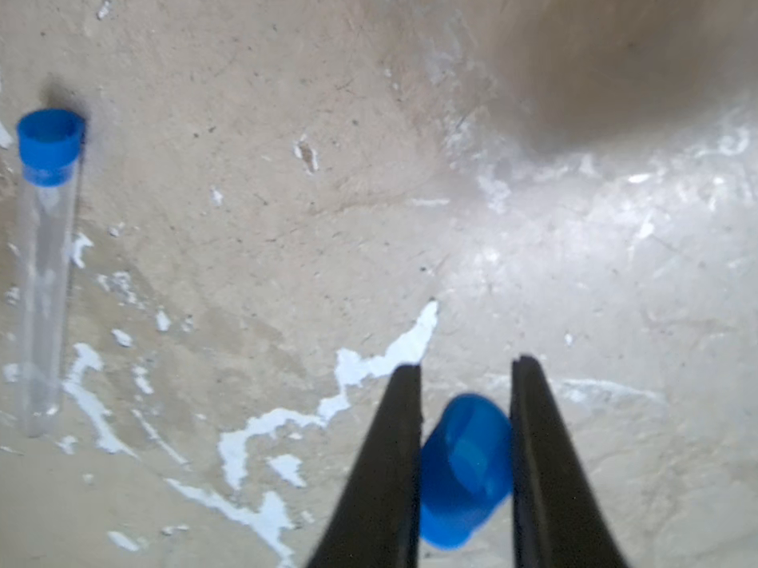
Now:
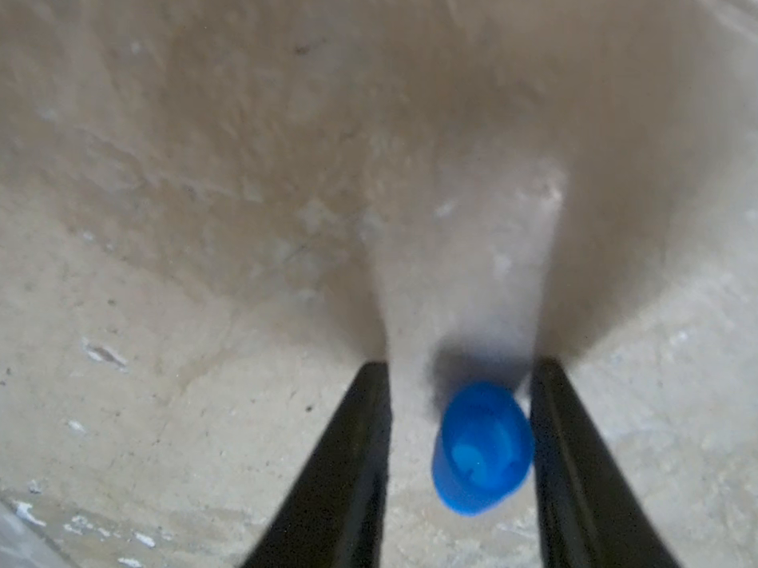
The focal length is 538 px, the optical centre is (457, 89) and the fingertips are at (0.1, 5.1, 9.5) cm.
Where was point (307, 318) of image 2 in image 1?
[485, 202]
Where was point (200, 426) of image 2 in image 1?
[322, 243]
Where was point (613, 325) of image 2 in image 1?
[684, 306]
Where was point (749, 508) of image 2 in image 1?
[675, 497]
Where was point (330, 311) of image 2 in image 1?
[505, 206]
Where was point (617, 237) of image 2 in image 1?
[726, 249]
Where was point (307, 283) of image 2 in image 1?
[506, 179]
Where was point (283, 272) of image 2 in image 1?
[497, 164]
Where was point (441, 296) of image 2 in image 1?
[588, 232]
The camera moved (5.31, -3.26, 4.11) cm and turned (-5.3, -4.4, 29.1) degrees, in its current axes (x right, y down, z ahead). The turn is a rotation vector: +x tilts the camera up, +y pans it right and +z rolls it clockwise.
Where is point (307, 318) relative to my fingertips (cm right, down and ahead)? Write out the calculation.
Match in image 1: (485, 202)
Lens distortion: small
Without the rotation = (485, 202) rotated by (5.3, 4.4, -29.1) degrees = (563, 116)
Parallax in x = 563 - 307 = 256 px
Pixels from centre = 563 - 457 = 106 px
Depth = (focal length × move right - pixels from centre × move ahead) / parallax = (538 × 5.31 - 106 × 4.11) / 256 = (2856.78 - 435.66) / 256 = 2421.12 / 256 = 9.5 cm
Right of the camera ≈ -2.7 cm
Down from the camera ≈ 3.8 cm
Offset = (right, down, depth) - fingertips = (-2.7, 3.8, 9.5) - (0.1, 5.1, 9.5) = (-2.8, -1.3, 0.0) cm
Between the fingers? maybe
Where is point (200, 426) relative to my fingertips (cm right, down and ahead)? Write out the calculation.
Match in image 1: (322, 243)
Lens distortion: small
Without the rotation = (322, 243) rotated by (5.3, 4.4, -29.1) degrees = (442, 225)
Parallax in x = 442 - 200 = 242 px
Pixels from centre = 442 - 457 = -15 px
Depth = (focal length × move right - pixels from centre × move ahead) / parallax = (538 × 5.31 - (-15) × 4.11) / 242 = (2856.78 - (-61.65)) / 242 = 2918.43 / 242 = 12.1 cm
Right of the camera ≈ -5.8 cm
Down from the camera ≈ 7.1 cm
Offset = (right, down, depth) - fingertips = (-5.8, 7.1, 12.1) - (0.1, 5.1, 9.5) = (-5.9, 2.0, 2.6) cm
Between the fingers? no
